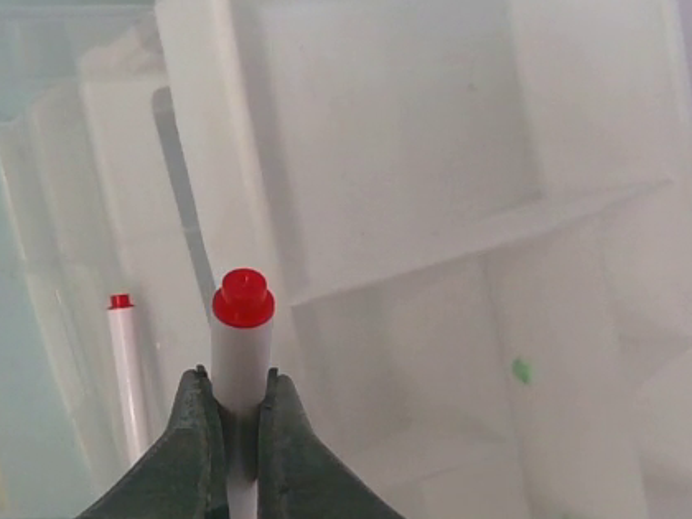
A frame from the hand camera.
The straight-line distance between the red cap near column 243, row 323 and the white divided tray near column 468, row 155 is 0.196 m.
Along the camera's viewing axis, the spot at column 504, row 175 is 0.299 m out.
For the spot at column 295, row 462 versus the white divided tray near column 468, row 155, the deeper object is the white divided tray near column 468, row 155.
